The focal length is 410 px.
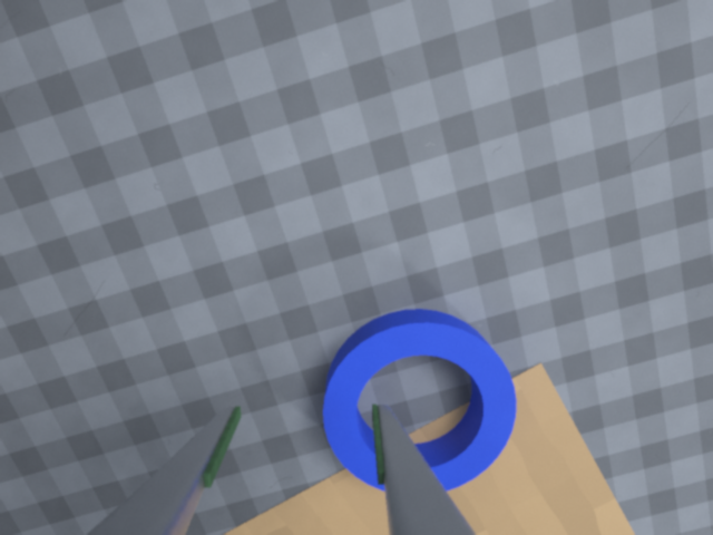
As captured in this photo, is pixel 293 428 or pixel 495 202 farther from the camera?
pixel 293 428

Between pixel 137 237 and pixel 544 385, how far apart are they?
26.9cm

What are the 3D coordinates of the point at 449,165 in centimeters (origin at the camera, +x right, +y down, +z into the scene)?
(5.3, -5.8, 23.2)

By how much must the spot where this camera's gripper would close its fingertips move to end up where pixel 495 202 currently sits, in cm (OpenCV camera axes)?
(10.2, -9.7, 7.1)

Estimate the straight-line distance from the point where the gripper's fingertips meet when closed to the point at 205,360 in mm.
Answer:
117

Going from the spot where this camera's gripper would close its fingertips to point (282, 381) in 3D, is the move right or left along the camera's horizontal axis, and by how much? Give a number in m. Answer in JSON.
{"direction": "left", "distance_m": 0.027}

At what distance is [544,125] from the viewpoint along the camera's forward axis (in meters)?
0.23

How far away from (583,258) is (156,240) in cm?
25.6

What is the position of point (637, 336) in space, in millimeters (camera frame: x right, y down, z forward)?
(179, 44, 259)

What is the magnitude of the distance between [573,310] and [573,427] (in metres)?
0.08

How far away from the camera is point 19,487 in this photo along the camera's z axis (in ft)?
0.91

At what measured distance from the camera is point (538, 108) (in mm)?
226

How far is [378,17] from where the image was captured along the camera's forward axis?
21.4cm

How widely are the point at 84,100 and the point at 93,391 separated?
0.18 metres

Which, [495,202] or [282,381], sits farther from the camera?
[282,381]

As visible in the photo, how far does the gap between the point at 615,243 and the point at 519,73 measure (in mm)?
116

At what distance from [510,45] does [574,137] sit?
0.205 ft

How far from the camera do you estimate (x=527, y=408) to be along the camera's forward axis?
26.9 centimetres

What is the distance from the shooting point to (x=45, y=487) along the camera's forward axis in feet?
0.91

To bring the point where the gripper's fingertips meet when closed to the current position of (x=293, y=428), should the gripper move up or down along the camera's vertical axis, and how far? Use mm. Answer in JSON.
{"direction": "down", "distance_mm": 48}

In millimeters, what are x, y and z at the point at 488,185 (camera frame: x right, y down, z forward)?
(77, -47, 235)

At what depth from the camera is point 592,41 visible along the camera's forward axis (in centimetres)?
21.9

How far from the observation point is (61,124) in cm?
22.4

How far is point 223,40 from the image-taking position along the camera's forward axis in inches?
8.48
